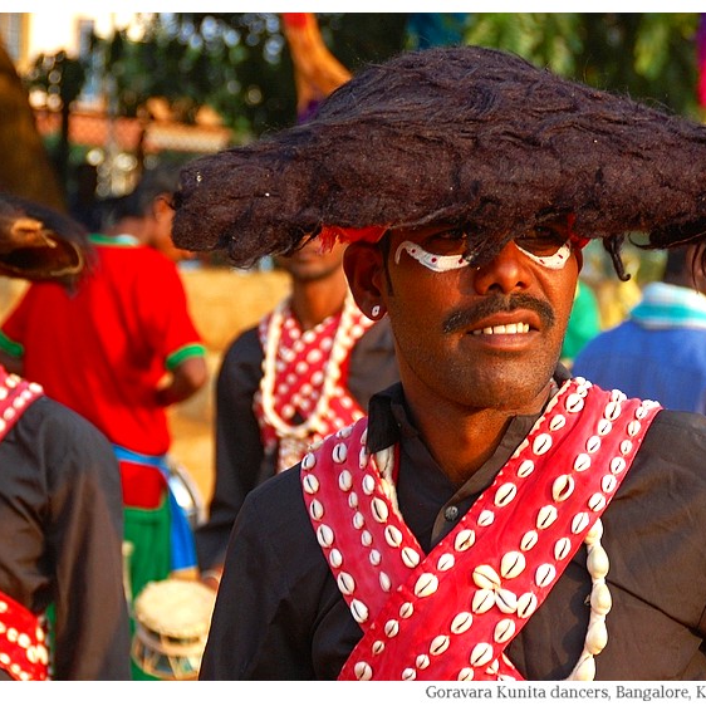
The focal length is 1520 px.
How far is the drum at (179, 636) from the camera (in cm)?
509.8
